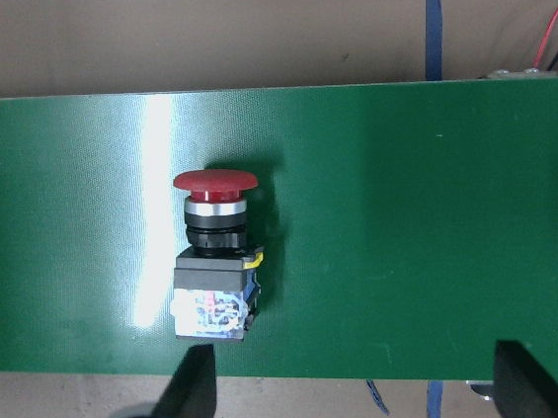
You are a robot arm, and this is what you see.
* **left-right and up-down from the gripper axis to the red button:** left: 6.2 cm / up: 5.3 cm
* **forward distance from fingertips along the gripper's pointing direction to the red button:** 5.8 cm
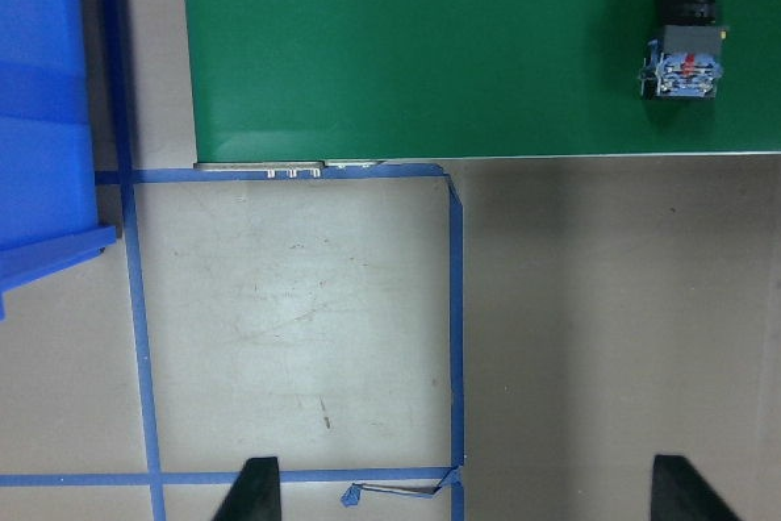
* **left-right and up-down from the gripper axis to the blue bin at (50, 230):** left: 25.1 cm / up: 4.4 cm
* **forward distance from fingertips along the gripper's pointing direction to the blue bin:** 23.0 cm
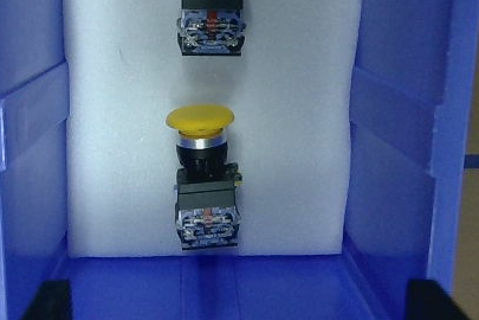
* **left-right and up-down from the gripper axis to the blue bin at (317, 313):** right: 5.0 cm / down: 7.6 cm
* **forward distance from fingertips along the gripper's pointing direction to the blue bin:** 12.9 cm
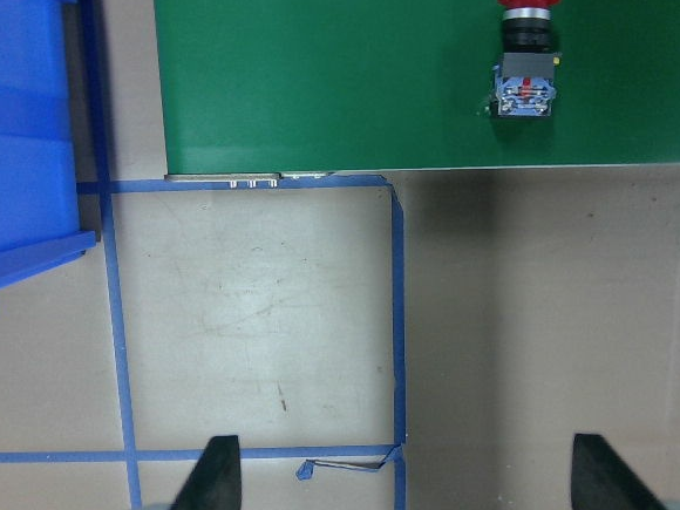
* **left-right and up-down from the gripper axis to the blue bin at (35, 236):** left: 25.1 cm / up: 4.2 cm
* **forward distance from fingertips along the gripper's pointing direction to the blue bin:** 22.9 cm
